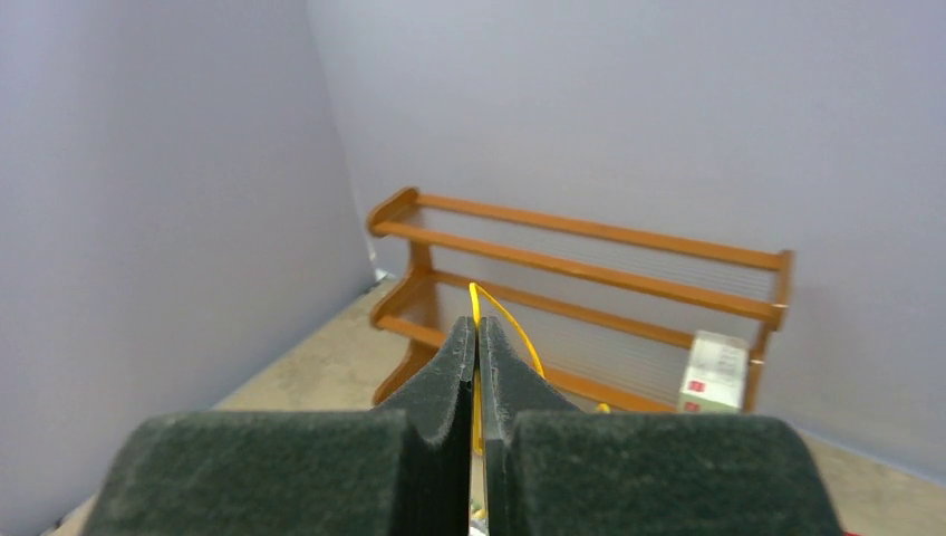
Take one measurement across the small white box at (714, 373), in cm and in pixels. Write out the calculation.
Real size ≈ 5.8 cm
Opposite edges: (687, 370), (745, 378)
Apparent size = √((745 - 687)² + (378 - 370)²) = 59 px
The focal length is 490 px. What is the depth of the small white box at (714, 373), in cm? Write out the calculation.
Distance = focal length · real size / apparent size = 490 · 5.8 / 59 = 48.2 cm
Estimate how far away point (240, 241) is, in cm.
81.6
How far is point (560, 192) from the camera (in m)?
0.684
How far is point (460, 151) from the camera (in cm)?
75.5
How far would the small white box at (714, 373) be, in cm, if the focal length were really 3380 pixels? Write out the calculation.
Distance = focal length · real size / apparent size = 3380 · 5.8 / 59 = 332.3 cm
